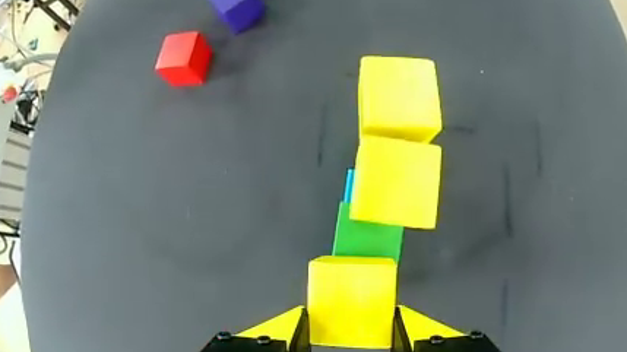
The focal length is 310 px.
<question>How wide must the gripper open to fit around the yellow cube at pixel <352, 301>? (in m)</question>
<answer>0.028 meters</answer>
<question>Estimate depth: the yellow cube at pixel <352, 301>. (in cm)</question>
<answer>9.5 centimeters</answer>
